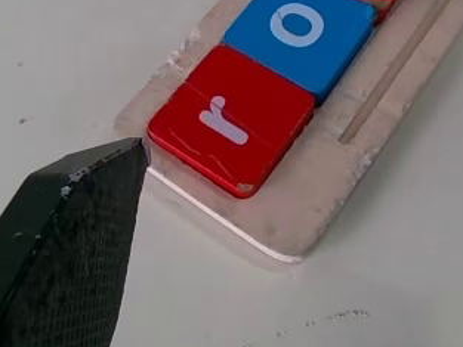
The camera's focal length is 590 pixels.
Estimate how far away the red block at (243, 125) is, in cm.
15.5
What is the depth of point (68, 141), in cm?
15.5
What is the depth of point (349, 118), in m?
0.157
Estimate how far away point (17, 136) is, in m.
0.155
